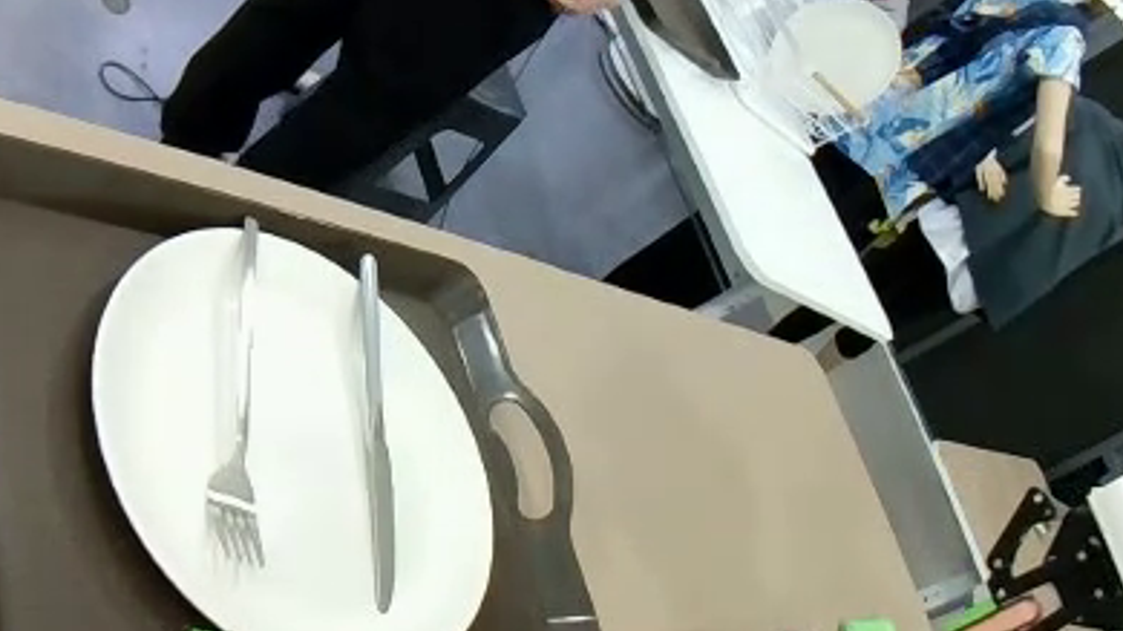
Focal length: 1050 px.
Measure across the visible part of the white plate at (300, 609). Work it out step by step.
Actual size ~ 25.3 cm
Edge pixels: (120, 284), (466, 630)
Size in the image = sqrt((466 - 120)**2 + (630 - 284)**2) = 489 px
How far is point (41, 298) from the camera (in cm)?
46.4
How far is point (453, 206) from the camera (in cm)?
232.0
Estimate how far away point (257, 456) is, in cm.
51.0
